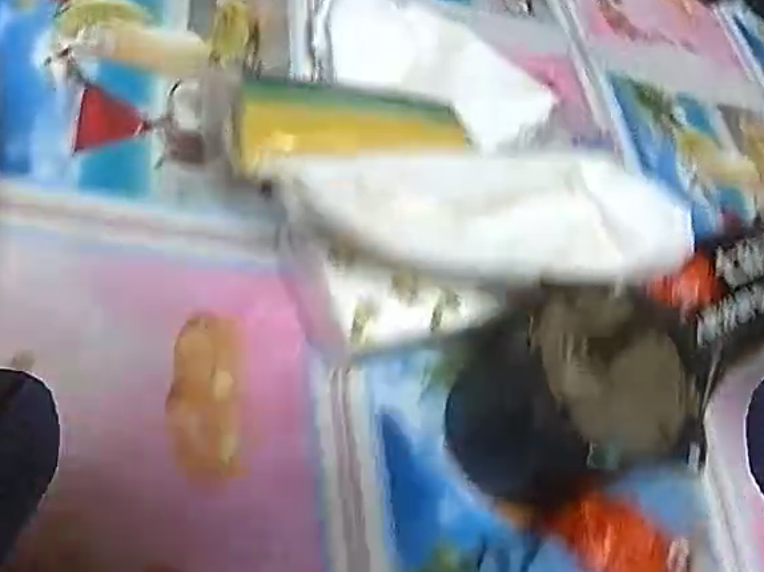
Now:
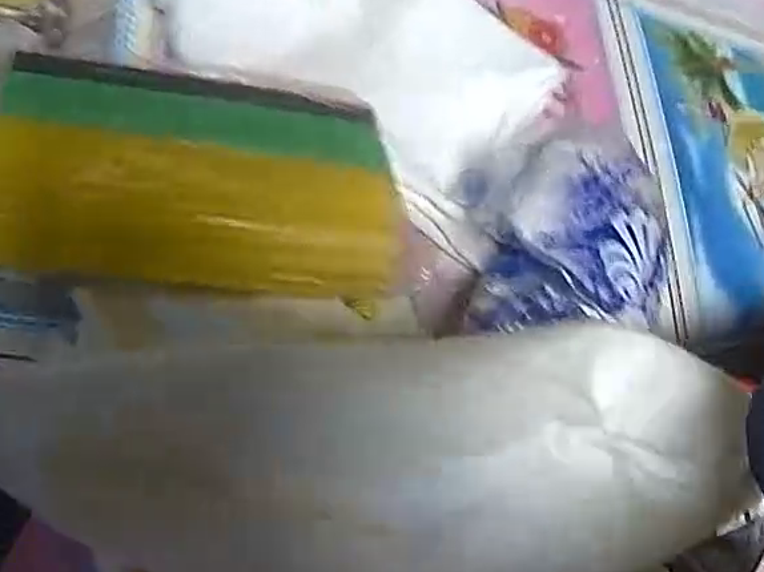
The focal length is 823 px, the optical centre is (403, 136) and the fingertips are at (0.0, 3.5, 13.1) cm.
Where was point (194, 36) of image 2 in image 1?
[345, 69]
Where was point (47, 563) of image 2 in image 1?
[282, 351]
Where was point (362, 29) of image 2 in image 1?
[440, 67]
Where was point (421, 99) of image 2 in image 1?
[476, 109]
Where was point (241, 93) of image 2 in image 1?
[382, 98]
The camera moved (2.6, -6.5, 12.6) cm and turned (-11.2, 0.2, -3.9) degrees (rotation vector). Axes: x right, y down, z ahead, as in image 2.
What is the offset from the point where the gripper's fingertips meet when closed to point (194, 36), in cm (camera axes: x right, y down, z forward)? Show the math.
Match in image 1: (345, 69)
Lens distortion: small
With the camera's turn undone = (345, 69) rotated by (11.2, -0.2, 3.9) degrees = (350, -102)
Disparity in x = 350 - 194 = 156 px
Pixels from centre = 350 - 403 = -53 px
Depth = (focal length × move right - pixels from centre × move ahead) / disparity = (823 × 2.6 - (-53) × 12.6) / 156 = (2139.8 - (-667.8)) / 156 = 2807.6 / 156 = 18.0 cm
Right of the camera ≈ -4.7 cm
Down from the camera ≈ -2.3 cm
Offset = (right, down, depth) - fingertips = (-4.7, -2.3, 18.0) - (0.0, 3.5, 13.1) = (-4.7, -5.8, 4.9) cm
Between the fingers? no
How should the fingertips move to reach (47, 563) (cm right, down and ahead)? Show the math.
Match in image 1: (282, 351)
Lens distortion: too large to triangulate
Depth ≈ 12.8 cm
Right of the camera ≈ -6.6 cm
Down from the camera ≈ 8.0 cm
Offset = (right, down, depth) - fingertips = (-6.6, 8.0, 12.8) - (0.0, 3.5, 13.1) = (-6.6, 4.5, -0.3) cm
Between the fingers? no
